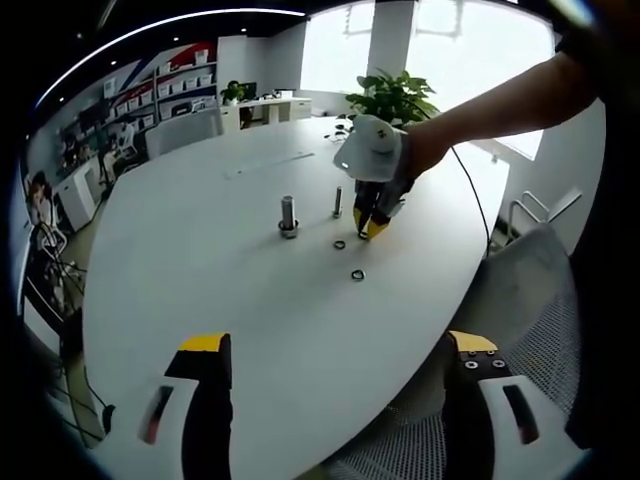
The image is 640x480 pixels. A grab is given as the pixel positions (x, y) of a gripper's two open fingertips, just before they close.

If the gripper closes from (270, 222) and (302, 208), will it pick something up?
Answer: Yes

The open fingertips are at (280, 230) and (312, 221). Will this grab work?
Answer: No

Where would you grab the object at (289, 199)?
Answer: [[274, 218], [301, 213]]

